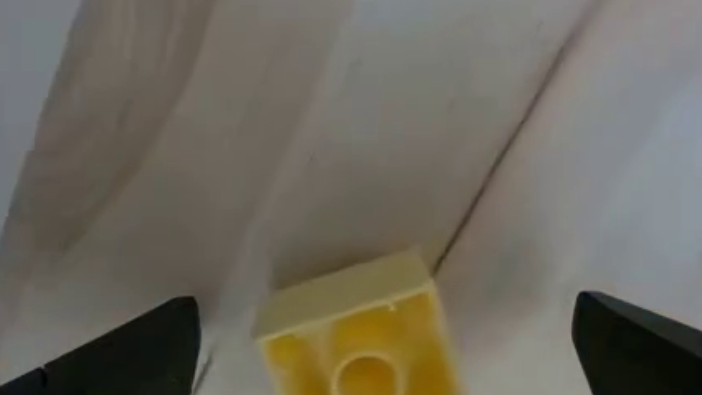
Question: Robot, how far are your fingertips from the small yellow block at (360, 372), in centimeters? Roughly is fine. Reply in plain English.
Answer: Straight-line range from the fingertips to the small yellow block at (360, 372): 2 cm.

